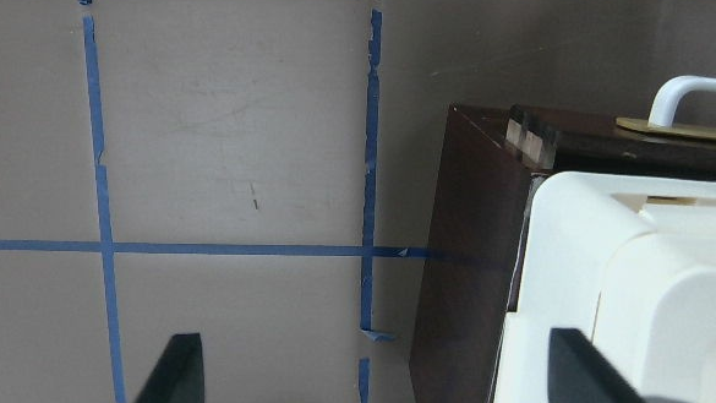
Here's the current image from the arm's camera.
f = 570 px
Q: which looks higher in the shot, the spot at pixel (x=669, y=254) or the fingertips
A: In the shot, the spot at pixel (x=669, y=254) appears higher than the fingertips.
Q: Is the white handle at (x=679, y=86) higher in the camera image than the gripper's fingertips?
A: Yes.
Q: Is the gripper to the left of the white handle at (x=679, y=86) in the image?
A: yes
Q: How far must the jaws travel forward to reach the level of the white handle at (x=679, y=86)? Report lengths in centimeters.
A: 19.6 centimeters more.
